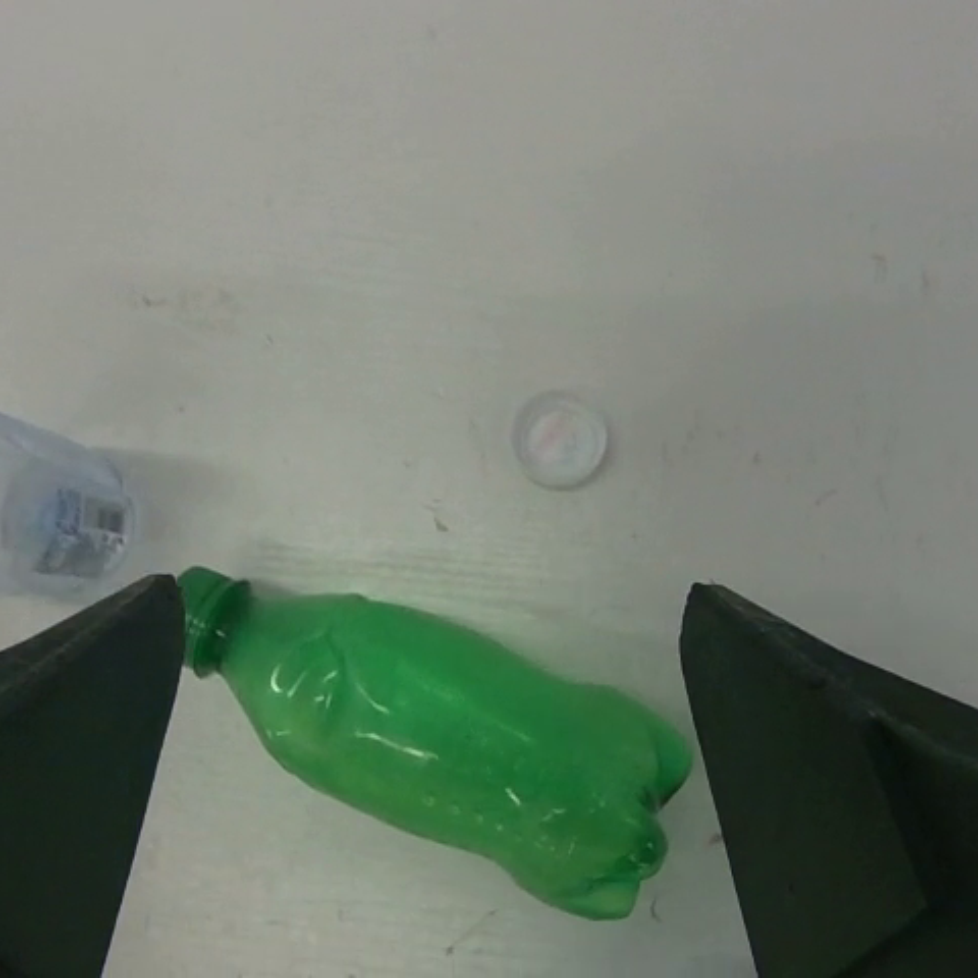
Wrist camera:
If the wrist camera rolled 180 degrees about its lens axis, on which side of the green cap at (210, 591) would the green bottle at (510, 763) appear, right or left?
left
Moving the green cap at (210, 591) away from the photo's centre by pulling: which side is the puller on, left or right?
left
Is the statement 'the small white cap at (559, 428) is to the left of the gripper, as the camera sees it' false or true?
false
Turn the image a quarter turn anticlockwise: which of the green cap at (210, 591) or the green bottle at (510, 763) is then nearer the left-hand edge?
the green cap
